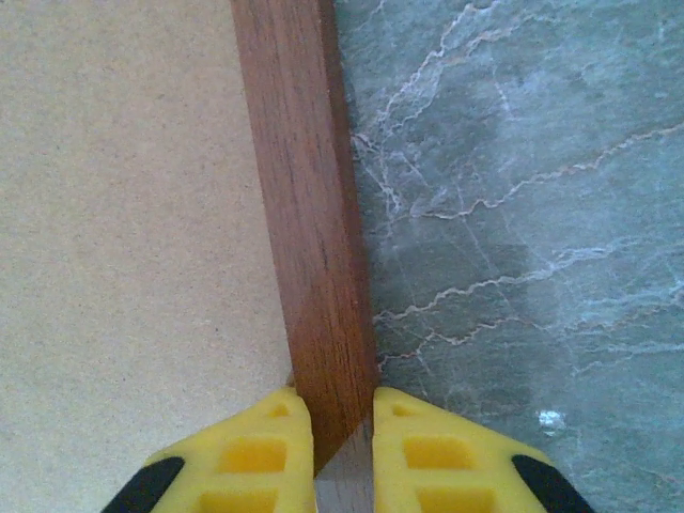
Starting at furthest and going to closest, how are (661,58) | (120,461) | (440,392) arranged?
(120,461)
(440,392)
(661,58)

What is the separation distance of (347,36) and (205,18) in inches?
1.19

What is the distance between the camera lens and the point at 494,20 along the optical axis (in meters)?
0.077

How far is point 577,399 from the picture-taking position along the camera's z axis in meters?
0.091

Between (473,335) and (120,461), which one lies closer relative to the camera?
(473,335)

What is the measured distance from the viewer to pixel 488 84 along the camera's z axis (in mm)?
80

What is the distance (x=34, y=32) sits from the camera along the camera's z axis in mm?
93

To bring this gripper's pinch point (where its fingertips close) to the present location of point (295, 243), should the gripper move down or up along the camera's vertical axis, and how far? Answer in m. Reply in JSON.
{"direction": "up", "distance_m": 0.037}

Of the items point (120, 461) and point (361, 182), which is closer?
point (361, 182)

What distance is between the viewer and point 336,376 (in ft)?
0.284

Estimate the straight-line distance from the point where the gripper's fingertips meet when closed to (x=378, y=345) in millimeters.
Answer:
16

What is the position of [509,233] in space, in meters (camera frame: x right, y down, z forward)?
(0.033, -0.004, 0.086)

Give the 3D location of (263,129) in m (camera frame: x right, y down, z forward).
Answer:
(-0.016, -0.023, 0.080)

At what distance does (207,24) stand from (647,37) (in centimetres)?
8.4

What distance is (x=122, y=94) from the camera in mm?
93

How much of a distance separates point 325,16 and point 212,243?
5.4cm

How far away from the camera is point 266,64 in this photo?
0.077 m

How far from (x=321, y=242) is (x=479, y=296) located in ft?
0.120

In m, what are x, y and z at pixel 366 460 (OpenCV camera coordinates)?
(0.004, 0.045, 0.090)

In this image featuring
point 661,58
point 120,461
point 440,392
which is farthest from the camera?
point 120,461

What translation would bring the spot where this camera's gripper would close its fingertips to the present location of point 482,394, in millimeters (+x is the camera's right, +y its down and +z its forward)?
(31, -3, 2)

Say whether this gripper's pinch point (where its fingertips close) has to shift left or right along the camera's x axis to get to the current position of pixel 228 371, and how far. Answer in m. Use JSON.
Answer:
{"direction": "left", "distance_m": 0.030}

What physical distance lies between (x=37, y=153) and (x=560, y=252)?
12.2cm

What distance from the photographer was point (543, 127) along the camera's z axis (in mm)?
80

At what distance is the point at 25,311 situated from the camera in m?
0.112

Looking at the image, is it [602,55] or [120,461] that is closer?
[602,55]

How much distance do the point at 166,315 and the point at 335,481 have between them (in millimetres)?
57
